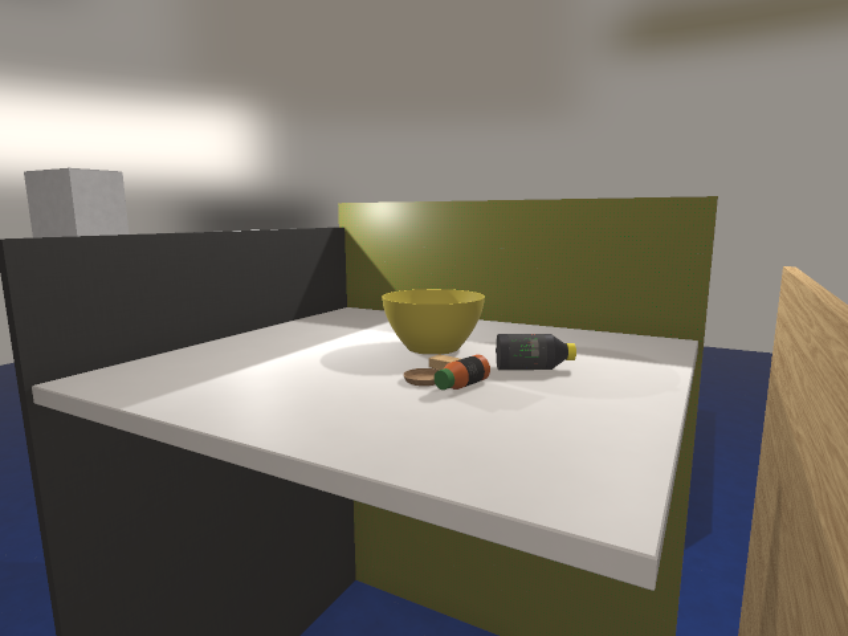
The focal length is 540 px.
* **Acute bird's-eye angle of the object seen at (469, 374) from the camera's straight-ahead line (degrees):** 43
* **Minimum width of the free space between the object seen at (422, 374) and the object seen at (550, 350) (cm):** 9.7
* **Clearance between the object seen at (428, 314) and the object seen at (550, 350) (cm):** 7.6
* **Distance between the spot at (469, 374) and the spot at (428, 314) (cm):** 18.7
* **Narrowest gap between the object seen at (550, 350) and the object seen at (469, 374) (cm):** 4.7
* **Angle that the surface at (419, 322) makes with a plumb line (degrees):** 19
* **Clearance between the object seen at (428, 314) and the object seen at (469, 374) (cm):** 12.0
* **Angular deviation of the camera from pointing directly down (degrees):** 79
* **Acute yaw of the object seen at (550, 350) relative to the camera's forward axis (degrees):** 90
